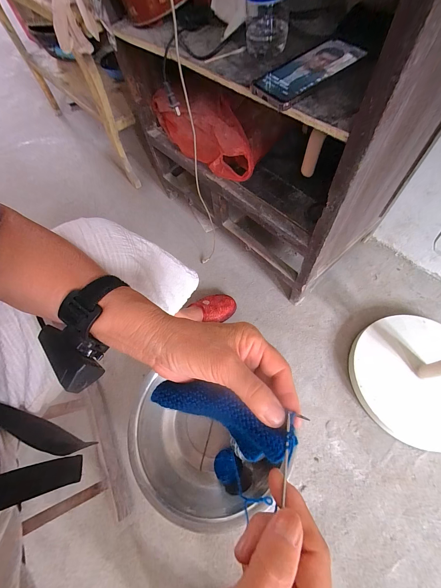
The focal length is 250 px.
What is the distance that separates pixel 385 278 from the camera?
75.4 cm

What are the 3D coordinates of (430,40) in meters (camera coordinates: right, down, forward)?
(0.193, -0.232, 0.227)

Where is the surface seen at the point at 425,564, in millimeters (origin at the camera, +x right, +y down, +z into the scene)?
(400, 528, 485)

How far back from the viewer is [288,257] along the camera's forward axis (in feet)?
2.679

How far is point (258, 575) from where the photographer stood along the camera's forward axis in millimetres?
126

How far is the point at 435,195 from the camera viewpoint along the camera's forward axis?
61.7 centimetres

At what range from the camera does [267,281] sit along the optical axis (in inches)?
29.96

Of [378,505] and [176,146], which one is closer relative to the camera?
[378,505]

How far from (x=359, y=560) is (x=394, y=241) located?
790 millimetres

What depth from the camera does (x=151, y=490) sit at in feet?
1.526

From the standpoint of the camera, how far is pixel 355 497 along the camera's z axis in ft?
1.738

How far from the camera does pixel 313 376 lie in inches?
25.26

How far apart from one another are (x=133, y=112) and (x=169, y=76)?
404 mm

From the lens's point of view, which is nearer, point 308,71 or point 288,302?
point 308,71

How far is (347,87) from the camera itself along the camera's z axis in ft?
1.090

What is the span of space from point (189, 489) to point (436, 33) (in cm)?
76.0

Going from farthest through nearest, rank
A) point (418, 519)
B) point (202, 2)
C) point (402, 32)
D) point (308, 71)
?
point (418, 519), point (202, 2), point (308, 71), point (402, 32)

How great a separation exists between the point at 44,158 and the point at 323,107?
1440 mm

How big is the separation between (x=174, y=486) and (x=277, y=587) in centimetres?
48.8

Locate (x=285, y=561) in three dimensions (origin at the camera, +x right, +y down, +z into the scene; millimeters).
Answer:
(34, 139, 129)

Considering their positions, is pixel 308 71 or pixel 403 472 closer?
pixel 308 71

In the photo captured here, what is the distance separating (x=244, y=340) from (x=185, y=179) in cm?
83.5

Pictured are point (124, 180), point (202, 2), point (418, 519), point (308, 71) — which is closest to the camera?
point (308, 71)
